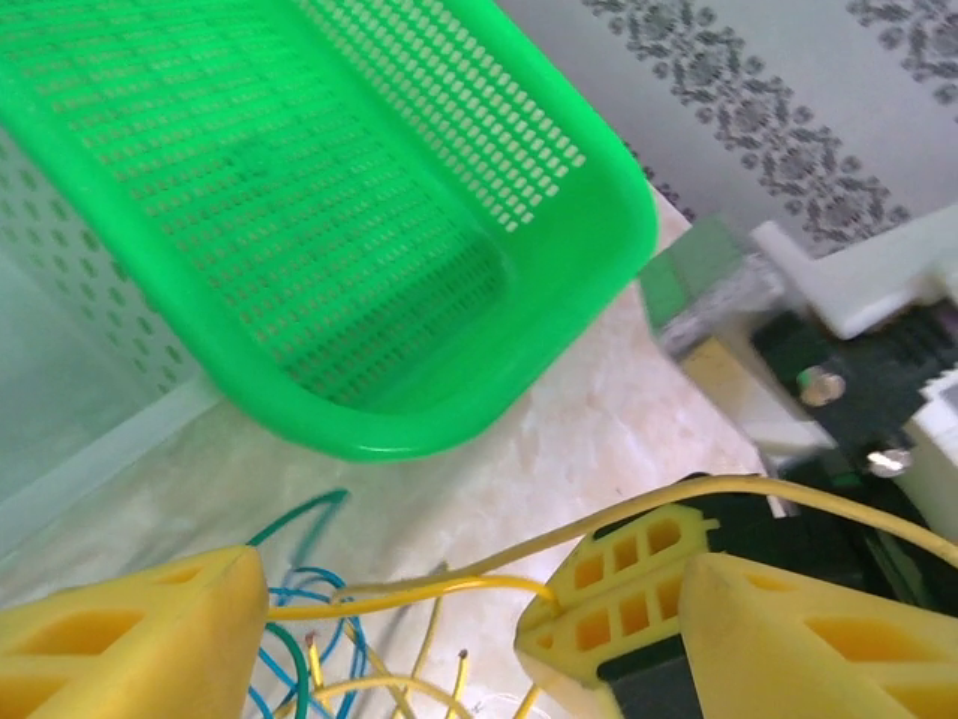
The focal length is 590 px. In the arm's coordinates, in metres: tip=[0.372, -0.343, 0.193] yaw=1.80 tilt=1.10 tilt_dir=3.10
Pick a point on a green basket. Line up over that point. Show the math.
Green basket: at (374, 210)
Spot straight below the gripper: (259, 673)
Error right in the image ≈ 0.016 m
Error up in the image ≈ 0.245 m
Image right, in the arm's axes = (cos(yaw), sin(yaw)) = (cos(1.80), sin(1.80)) = (-0.227, 0.974)
Image up, in the arm's axes = (-sin(yaw), cos(yaw)) = (-0.974, -0.227)
Move = error right · image right + error up · image up = 0.016 · (-0.227, 0.974) + 0.245 · (-0.974, -0.227) = (-0.242, -0.040) m
Goal = tip + move = (0.372, -0.343) + (-0.242, -0.040) = (0.130, -0.383) m
Length of the move = √((-0.242)² + (-0.040)²) = 0.245 m
Already lined up (within 0.02 m)? 0.245 ≥ 0.02, so no
